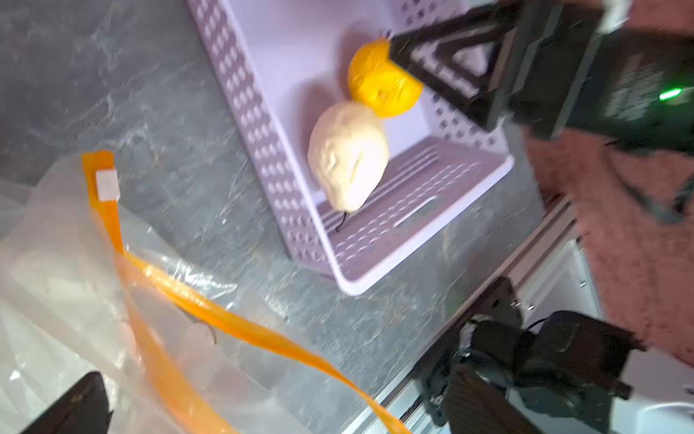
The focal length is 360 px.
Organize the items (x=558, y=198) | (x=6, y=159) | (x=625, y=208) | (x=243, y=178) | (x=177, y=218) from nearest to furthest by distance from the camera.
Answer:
(x=6, y=159), (x=177, y=218), (x=243, y=178), (x=625, y=208), (x=558, y=198)

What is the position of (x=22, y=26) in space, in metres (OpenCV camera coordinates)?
(-0.225, -0.123, 0.201)

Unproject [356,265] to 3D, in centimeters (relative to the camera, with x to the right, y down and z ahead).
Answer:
(0.5, 3.5, 29.8)

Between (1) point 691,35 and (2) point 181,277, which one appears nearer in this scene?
(1) point 691,35

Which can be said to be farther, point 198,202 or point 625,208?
point 625,208

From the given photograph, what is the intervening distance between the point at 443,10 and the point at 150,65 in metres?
0.297

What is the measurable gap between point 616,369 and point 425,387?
0.543 feet

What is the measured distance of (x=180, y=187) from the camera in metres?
0.272

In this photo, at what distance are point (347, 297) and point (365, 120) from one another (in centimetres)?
16.8

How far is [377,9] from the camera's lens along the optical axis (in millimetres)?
407

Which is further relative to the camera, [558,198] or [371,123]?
[558,198]

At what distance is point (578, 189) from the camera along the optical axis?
64.9 centimetres

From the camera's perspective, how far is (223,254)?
296 millimetres

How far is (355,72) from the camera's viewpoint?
0.350m

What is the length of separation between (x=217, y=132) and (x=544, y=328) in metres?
0.361

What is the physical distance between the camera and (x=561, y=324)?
15.78 inches

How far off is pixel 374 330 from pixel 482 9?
29.7cm

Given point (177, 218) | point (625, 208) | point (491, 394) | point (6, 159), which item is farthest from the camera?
point (625, 208)

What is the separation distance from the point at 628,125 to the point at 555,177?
0.472 m

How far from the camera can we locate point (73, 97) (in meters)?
0.222

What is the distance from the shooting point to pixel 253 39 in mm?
311

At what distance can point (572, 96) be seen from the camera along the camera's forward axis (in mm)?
210

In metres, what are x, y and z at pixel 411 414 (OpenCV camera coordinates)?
(0.064, 0.199, 0.431)
